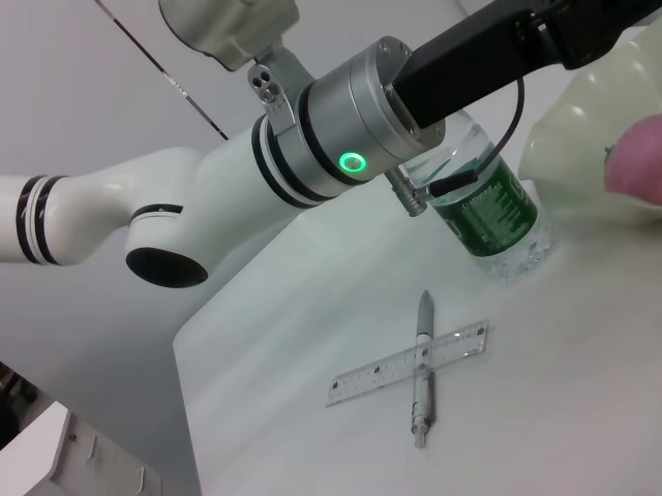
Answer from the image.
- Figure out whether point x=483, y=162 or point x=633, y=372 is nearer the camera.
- point x=633, y=372
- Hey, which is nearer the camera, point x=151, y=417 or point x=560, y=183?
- point x=560, y=183
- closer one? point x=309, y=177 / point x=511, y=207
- point x=309, y=177
